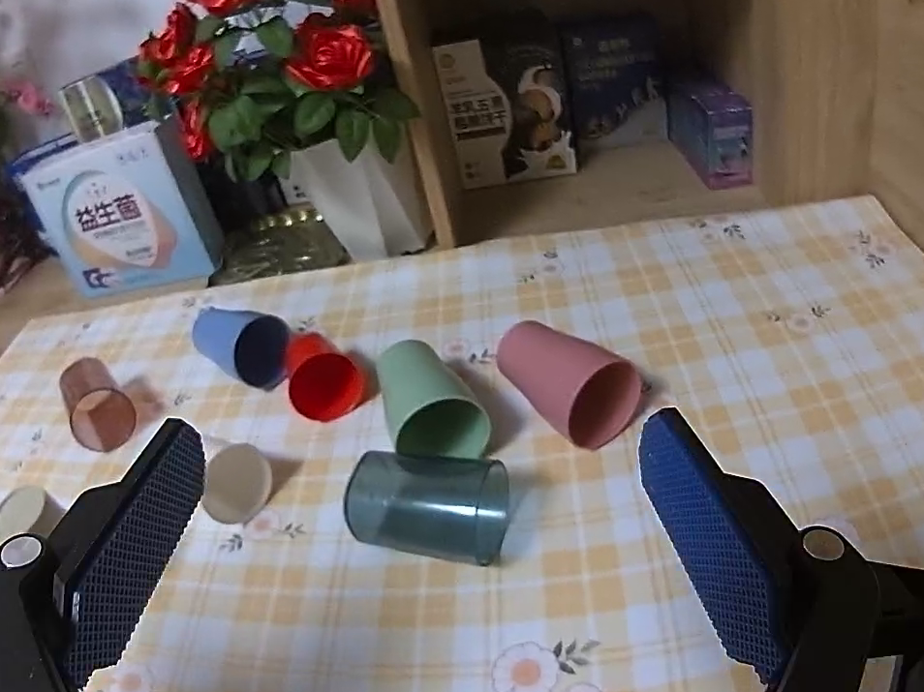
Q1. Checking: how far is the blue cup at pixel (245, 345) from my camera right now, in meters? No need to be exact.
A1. 0.55 m.

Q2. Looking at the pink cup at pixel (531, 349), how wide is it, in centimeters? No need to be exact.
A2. 6 cm.

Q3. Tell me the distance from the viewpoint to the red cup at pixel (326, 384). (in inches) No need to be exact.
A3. 20 in.

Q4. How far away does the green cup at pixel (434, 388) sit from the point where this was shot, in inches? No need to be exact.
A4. 16 in.

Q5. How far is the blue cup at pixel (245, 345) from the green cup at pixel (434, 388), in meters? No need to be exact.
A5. 0.22 m.

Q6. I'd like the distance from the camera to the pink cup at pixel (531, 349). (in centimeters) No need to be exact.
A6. 44 cm.

